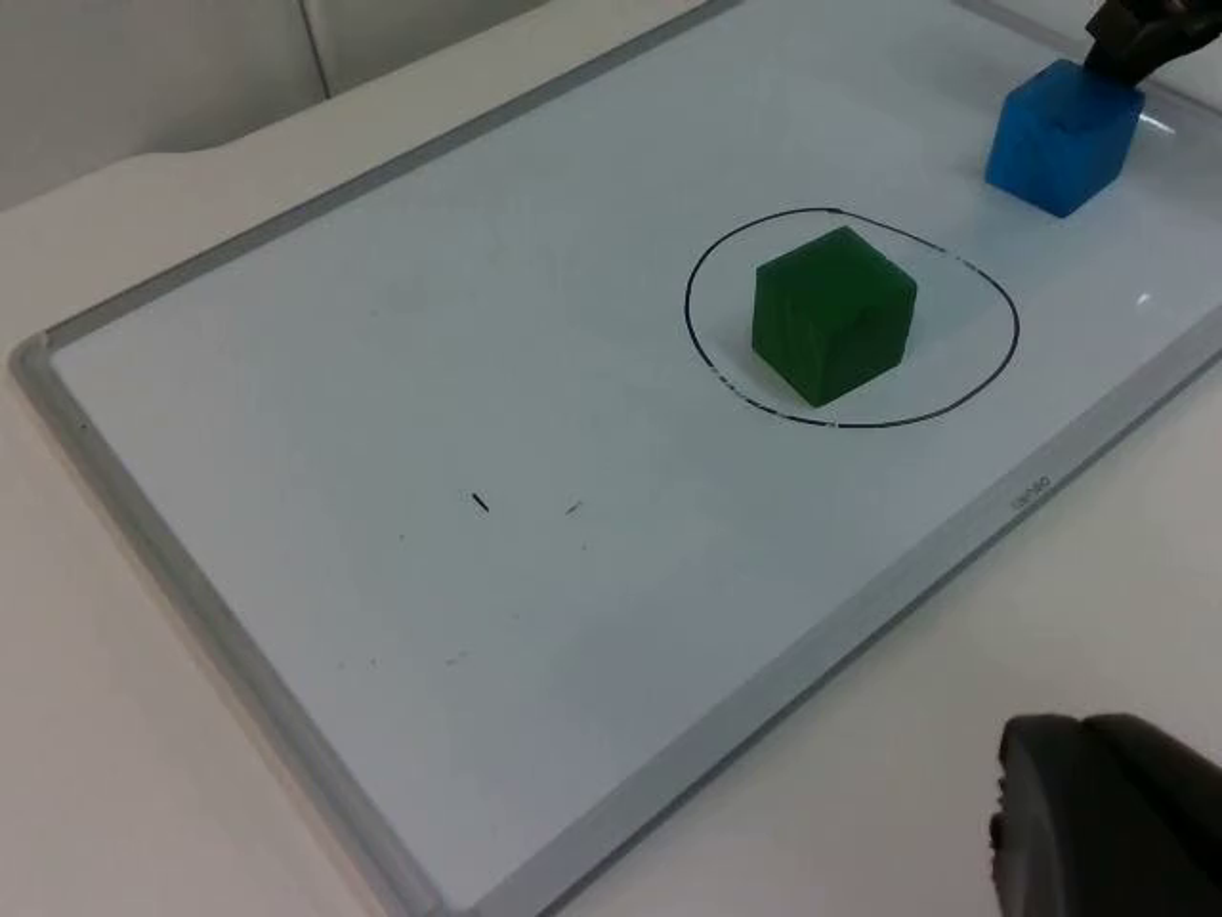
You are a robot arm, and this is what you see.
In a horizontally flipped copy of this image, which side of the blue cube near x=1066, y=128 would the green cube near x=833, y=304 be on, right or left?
right

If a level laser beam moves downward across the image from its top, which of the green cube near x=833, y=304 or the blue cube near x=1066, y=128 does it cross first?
the blue cube

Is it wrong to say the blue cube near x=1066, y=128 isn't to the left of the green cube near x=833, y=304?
no

